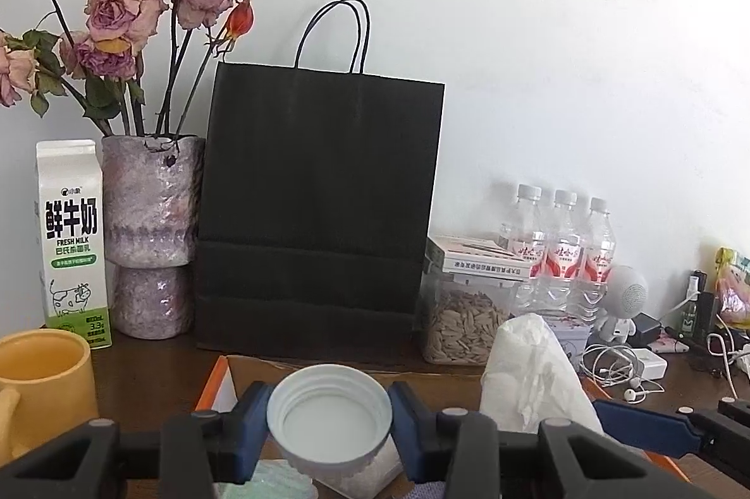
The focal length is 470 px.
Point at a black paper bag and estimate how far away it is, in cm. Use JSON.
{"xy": [322, 209], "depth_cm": 51.0}
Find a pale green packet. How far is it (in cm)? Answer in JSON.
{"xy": [265, 496], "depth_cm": 24.6}
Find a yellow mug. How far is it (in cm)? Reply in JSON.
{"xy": [34, 389], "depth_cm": 27.9}
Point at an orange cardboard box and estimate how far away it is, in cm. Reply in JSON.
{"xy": [215, 386], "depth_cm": 32.7}
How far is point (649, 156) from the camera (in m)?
0.621
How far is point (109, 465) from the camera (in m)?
0.077
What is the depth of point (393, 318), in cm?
54.0
